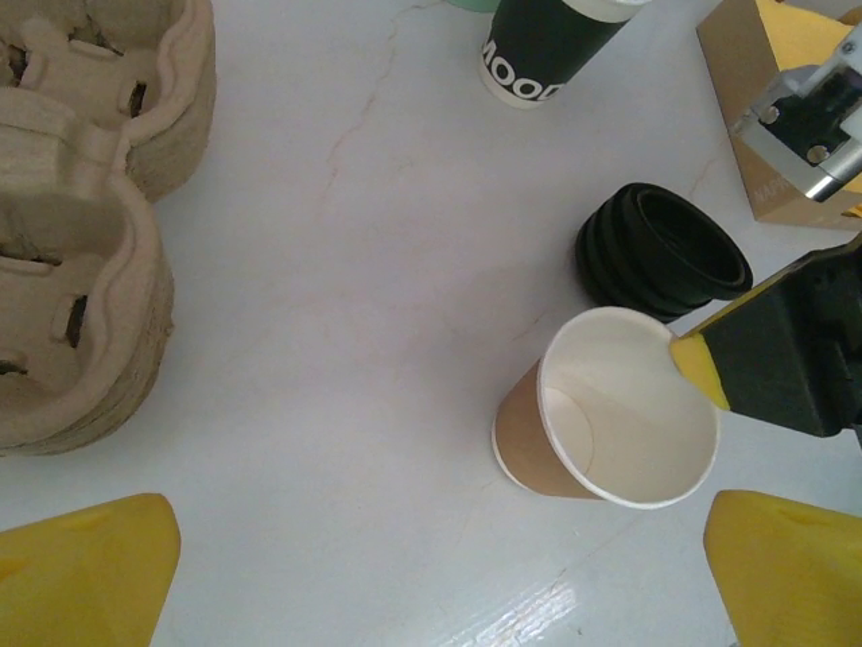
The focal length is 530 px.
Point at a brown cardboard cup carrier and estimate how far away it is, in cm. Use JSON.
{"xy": [82, 231], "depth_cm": 20.5}
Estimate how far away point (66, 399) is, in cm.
16.5
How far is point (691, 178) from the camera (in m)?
0.431
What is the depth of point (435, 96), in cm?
36.5
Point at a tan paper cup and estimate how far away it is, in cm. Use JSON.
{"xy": [606, 425], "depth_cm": 29.3}
